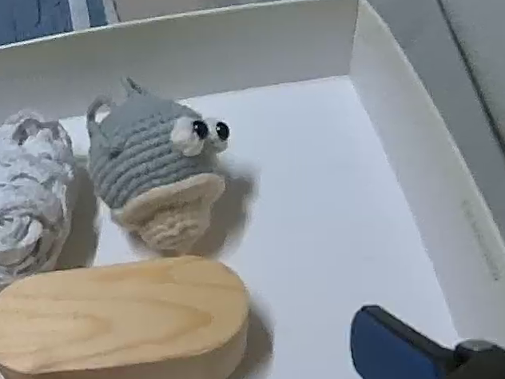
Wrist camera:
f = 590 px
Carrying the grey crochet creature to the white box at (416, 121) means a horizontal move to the right in the frame.
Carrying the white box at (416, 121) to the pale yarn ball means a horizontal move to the left in the frame.
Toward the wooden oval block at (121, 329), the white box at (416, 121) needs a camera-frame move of 11.8 cm left, 7.2 cm down and 3.8 cm back.
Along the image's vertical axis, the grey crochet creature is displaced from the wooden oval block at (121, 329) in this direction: up.
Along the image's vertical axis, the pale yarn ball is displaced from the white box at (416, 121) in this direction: down.
